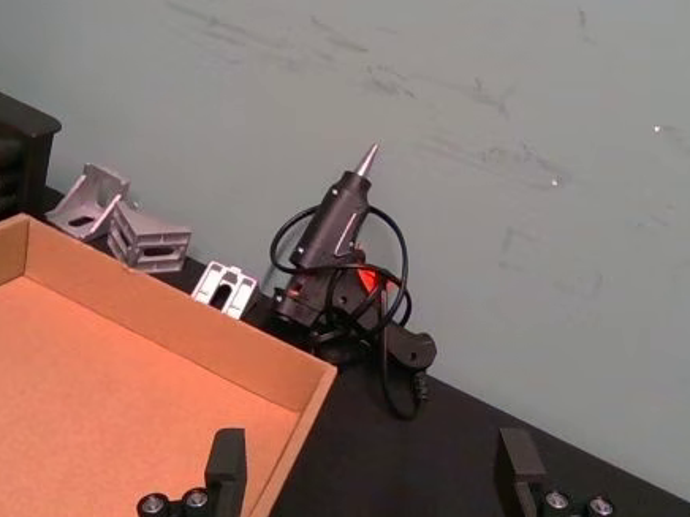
Tell me which of the point at [266, 410] and the point at [538, 367] sits nearer to the lens.
=> The point at [266, 410] is closer.
what depth is the point at [511, 11] at
Report lengths in centimetres. Round it.
=> Looks like 35 cm.
Compared with the point at [261, 460], is the point at [179, 244] closer to the camera? Reply YES or NO.
=> NO
